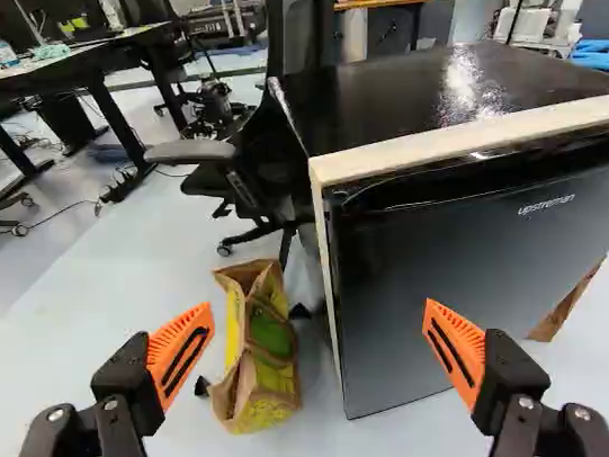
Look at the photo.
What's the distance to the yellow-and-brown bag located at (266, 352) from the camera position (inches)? 28.8 in
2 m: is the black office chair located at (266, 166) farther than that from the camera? nope
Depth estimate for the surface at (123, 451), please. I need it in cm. 8.4 cm
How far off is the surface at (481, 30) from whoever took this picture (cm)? 255.9 cm
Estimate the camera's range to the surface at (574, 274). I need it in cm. 41.8 cm
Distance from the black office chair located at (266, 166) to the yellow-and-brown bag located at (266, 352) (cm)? 52.0 cm
